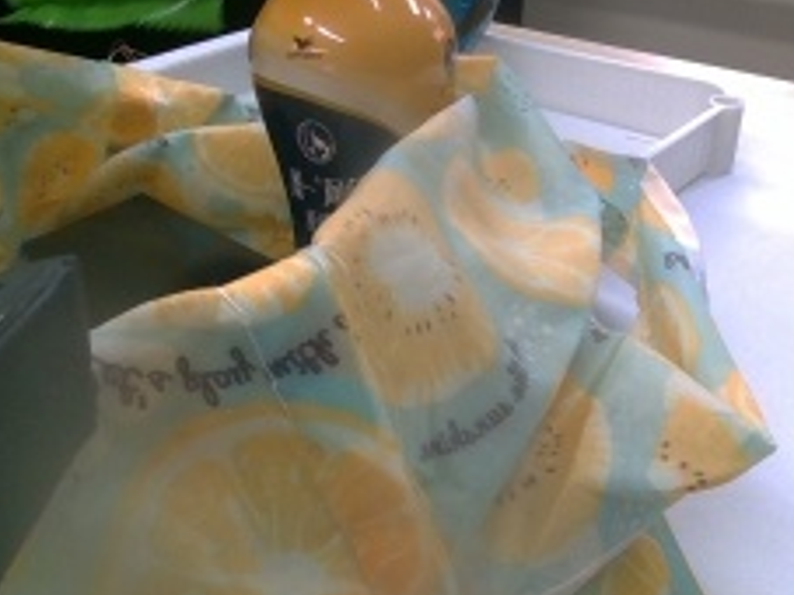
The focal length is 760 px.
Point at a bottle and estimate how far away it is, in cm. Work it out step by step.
Location: (355, 29)
Opposite edges: (252, 68), (445, 16)
Span in pixels = √((445 − 252)² + (68 − 16)²) = 200 px
True span ≈ 5.5 cm
Depth = focal length × true span ÷ span in pixels = 760 × 5.5 ÷ 200 = 20.9 cm
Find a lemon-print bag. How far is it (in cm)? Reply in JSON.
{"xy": [417, 418], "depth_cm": 12.8}
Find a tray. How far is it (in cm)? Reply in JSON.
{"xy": [627, 113], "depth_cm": 43.4}
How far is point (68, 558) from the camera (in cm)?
10.7
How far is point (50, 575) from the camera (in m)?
0.11
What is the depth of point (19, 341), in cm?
7.1
